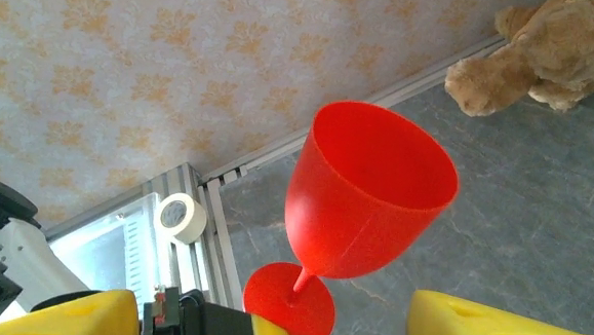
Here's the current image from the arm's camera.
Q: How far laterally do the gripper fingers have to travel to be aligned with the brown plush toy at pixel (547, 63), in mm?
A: Best guess: 249 millimetres right.
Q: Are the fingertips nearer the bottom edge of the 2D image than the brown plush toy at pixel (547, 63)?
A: Yes.
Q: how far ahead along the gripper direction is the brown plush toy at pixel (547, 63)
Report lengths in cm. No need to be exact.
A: Something like 29 centimetres.
